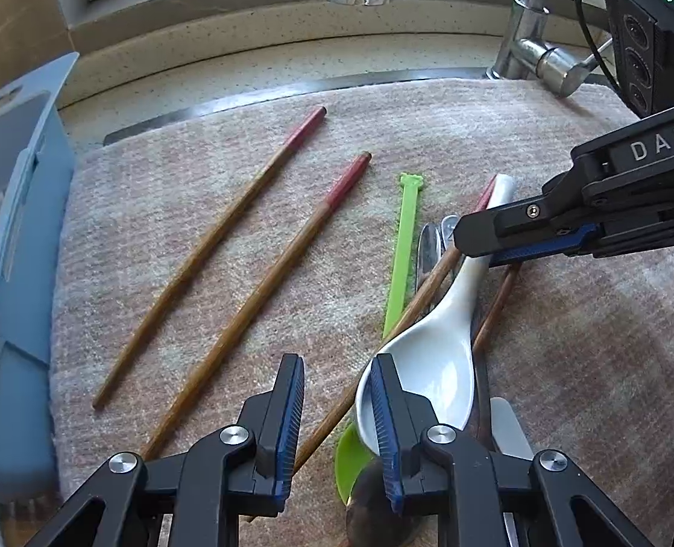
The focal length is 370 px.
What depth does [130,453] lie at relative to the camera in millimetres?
66

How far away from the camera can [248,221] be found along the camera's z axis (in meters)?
0.188

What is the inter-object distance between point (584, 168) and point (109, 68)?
0.418 metres

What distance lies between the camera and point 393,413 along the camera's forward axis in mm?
88

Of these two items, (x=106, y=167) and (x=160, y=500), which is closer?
(x=160, y=500)

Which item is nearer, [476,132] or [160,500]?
[160,500]

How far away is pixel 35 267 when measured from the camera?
0.499 feet

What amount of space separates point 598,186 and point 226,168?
18.8cm

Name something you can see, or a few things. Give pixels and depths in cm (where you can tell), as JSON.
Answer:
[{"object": "white spoon", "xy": [441, 344], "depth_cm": 14.7}, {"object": "towel", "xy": [556, 350], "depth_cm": 15.5}, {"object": "blue basket", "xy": [7, 206]}]

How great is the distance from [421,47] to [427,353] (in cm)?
36.9

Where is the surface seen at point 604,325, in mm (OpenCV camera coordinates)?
(144, 29, 160)

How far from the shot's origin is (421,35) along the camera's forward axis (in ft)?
1.253

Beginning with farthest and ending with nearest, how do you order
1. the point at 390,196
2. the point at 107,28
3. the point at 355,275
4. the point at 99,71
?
the point at 99,71 > the point at 107,28 > the point at 390,196 > the point at 355,275

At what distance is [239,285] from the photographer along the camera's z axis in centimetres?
16.9

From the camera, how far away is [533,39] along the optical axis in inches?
10.31

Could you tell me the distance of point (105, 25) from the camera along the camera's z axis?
26.1cm

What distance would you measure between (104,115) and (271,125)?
0.205m

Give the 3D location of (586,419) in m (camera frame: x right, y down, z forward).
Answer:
(0.119, 0.071, 0.138)
